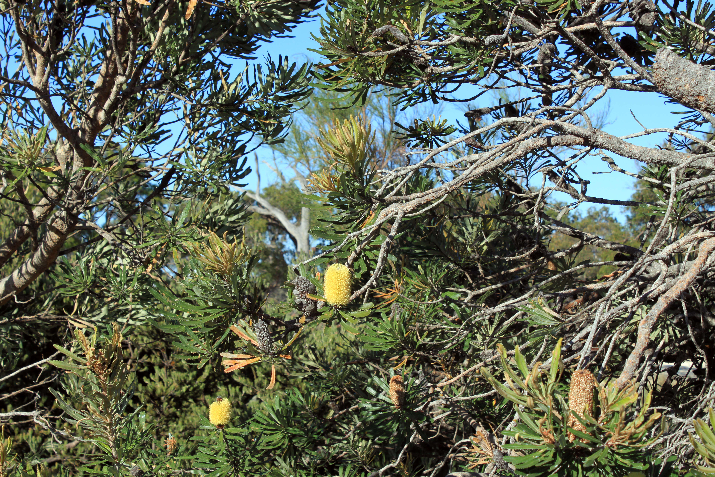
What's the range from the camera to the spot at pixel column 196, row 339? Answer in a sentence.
The camera sees the spot at pixel column 196, row 339 at a depth of 4.2 ft.
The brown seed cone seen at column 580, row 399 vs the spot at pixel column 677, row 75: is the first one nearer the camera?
Yes
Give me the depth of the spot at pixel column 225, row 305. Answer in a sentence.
The depth of the spot at pixel column 225, row 305 is 4.1 ft.
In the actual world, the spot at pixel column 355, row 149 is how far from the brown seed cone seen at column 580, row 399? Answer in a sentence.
From the spot at pixel column 355, row 149 to the brown seed cone seen at column 580, row 399 it is 2.3 ft.
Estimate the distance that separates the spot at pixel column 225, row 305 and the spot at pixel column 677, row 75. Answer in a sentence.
The straight-line distance between the spot at pixel column 225, row 305 and the spot at pixel column 677, row 75 is 3.7 ft.
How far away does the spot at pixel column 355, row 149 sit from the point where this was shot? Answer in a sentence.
The range from the camera to the spot at pixel column 355, row 149 is 4.1 ft.
